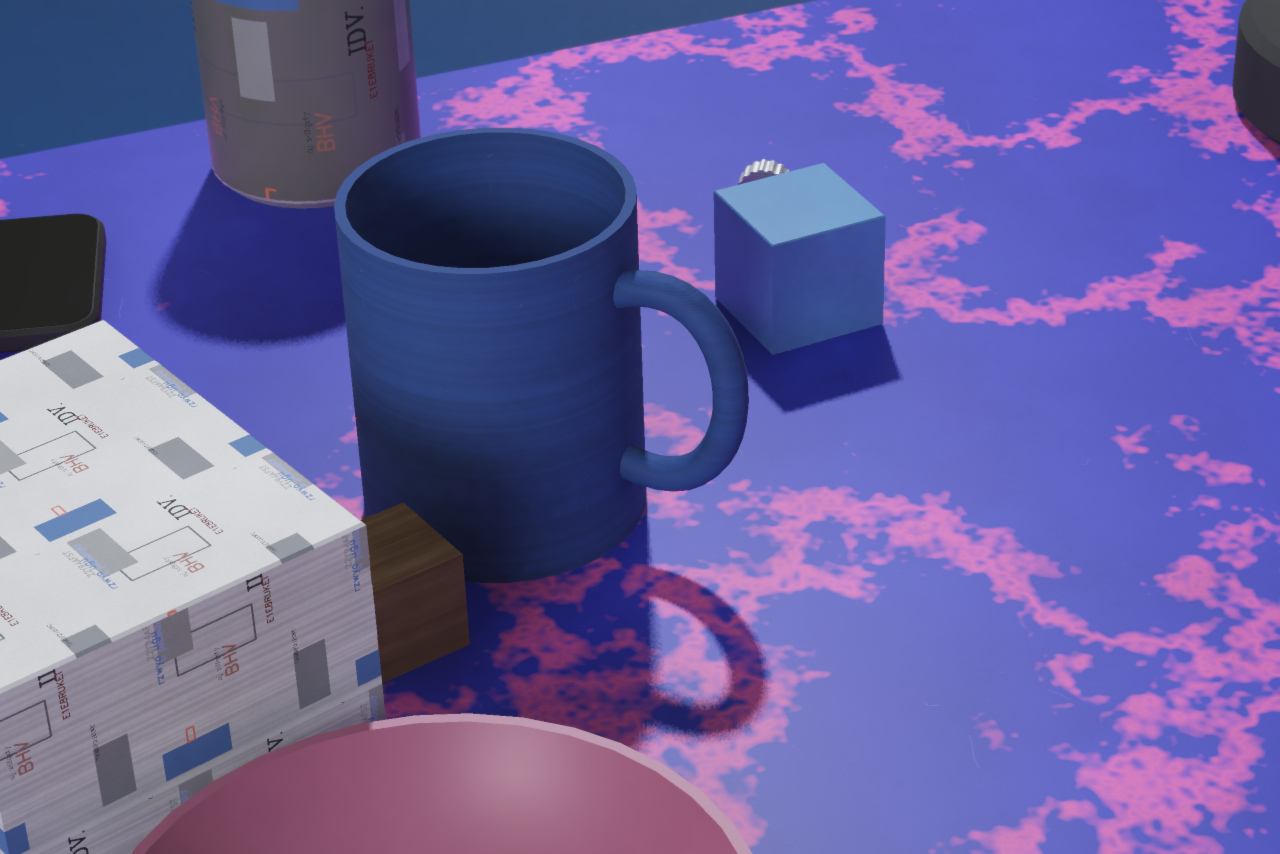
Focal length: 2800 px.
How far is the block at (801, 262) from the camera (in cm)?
90.1
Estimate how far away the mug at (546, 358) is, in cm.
78.8
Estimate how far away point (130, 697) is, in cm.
64.3
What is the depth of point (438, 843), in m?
0.671
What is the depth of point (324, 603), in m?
0.670
